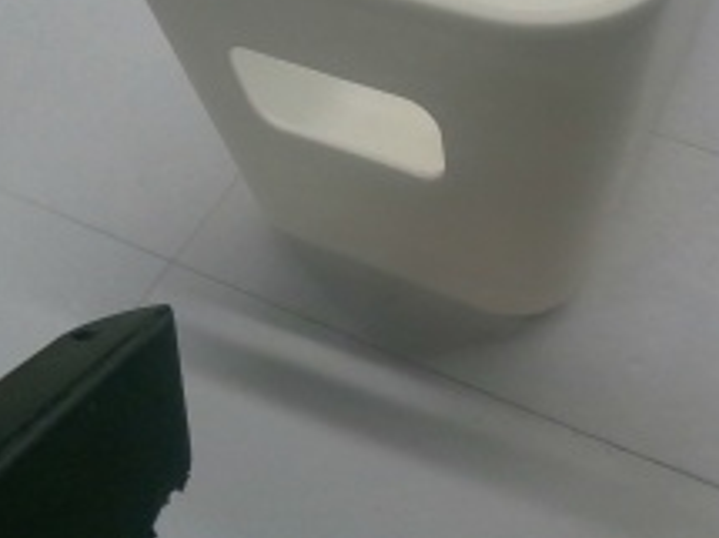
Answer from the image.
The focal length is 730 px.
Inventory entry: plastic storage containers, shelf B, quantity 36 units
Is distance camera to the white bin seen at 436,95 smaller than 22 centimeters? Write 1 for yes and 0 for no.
1
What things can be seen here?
A white container, a dark gripper finger, a pale surface
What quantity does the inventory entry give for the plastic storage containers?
The entry gives a quantity of 36 units.
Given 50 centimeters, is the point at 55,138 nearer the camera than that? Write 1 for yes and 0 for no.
1
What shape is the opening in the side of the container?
A rounded rectangle
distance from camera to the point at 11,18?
26.5 centimeters
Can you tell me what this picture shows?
A white container with a cutout in its side stands on a pale surface marked with thin lines, with a dark gripper finger at the lower left.
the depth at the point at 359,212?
15.9 centimeters
